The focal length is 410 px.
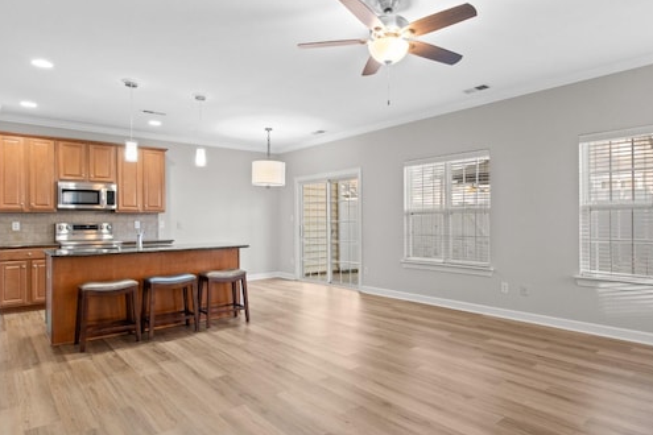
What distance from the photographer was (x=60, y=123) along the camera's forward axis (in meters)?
6.45

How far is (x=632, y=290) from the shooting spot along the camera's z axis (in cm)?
389

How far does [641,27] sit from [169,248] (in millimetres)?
4952

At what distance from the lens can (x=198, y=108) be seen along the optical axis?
5.74 meters

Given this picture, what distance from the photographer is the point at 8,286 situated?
18.3 feet

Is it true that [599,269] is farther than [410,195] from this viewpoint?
No

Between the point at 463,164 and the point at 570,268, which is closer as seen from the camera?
the point at 570,268

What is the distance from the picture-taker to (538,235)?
460 centimetres

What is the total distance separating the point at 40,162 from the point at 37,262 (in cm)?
141

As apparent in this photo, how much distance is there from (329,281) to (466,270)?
3020mm

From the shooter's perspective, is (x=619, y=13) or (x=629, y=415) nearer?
(x=629, y=415)

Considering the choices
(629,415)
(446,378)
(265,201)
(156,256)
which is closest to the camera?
(629,415)

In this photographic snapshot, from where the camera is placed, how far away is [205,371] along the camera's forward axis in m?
3.34

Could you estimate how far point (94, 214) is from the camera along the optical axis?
21.7 ft

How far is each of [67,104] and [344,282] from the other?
492 centimetres

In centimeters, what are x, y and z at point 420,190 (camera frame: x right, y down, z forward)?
(138, -39, 599)

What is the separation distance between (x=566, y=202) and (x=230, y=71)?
12.6ft

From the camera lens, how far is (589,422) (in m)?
2.32

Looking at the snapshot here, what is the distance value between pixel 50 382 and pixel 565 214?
5.00 metres

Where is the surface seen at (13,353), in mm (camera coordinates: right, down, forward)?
(-2858, 1258, 3866)

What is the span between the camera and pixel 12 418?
2.58 meters

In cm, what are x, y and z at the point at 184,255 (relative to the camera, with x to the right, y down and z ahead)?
(-170, 46, 501)

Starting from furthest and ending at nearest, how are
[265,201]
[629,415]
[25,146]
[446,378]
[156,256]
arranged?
[265,201]
[25,146]
[156,256]
[446,378]
[629,415]
